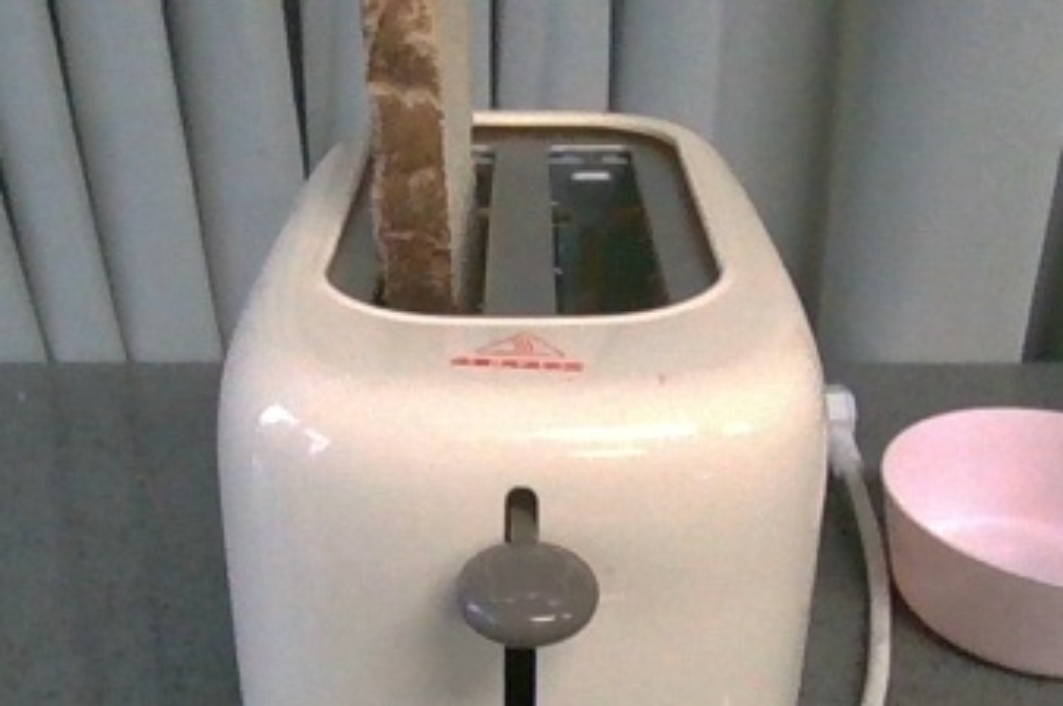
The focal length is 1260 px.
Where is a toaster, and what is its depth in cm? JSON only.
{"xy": [522, 515], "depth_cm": 22.0}
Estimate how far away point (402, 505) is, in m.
0.224
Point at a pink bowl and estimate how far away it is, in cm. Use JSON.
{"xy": [1061, 540], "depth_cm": 46.6}
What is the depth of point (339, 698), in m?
0.246
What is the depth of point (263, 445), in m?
0.232
